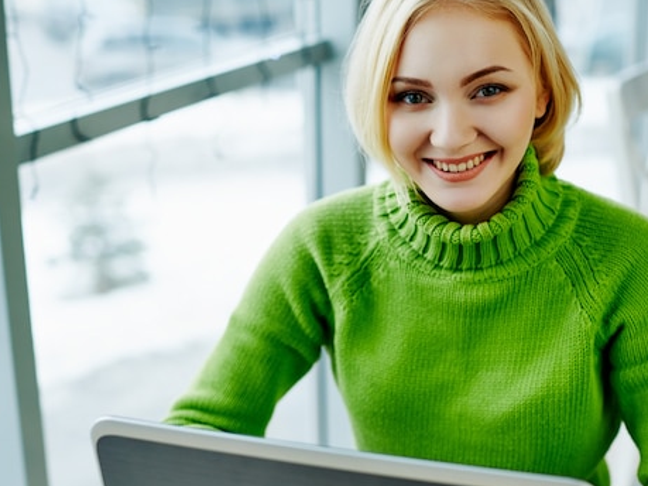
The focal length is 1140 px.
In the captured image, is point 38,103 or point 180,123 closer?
point 38,103

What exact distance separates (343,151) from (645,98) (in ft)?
2.16

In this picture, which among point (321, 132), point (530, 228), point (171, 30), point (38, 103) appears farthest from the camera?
point (321, 132)

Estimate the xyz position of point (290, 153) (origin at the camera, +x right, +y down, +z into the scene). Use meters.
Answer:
(-0.07, -0.19, 2.44)

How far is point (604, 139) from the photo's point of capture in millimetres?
4161

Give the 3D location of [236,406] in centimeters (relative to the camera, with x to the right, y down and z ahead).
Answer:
(-10, 18, 127)

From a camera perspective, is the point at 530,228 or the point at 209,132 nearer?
the point at 530,228

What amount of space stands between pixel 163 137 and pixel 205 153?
0.51 feet

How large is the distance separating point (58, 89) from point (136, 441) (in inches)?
36.7

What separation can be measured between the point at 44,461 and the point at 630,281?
2.63 ft

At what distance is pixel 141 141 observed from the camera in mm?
1998

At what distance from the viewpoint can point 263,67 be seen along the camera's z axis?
2.10m

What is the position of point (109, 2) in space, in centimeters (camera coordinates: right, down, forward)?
(-35, -39, 184)

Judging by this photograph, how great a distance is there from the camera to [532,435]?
1.24 meters

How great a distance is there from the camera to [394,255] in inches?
51.0

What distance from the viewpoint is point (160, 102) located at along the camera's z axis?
5.92ft

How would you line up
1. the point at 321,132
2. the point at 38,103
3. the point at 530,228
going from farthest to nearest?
the point at 321,132 → the point at 38,103 → the point at 530,228

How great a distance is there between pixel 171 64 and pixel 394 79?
0.89 metres

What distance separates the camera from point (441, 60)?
114 cm

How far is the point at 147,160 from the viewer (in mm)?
2026

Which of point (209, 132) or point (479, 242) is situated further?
point (209, 132)

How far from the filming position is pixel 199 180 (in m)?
2.19

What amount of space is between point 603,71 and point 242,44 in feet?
7.85
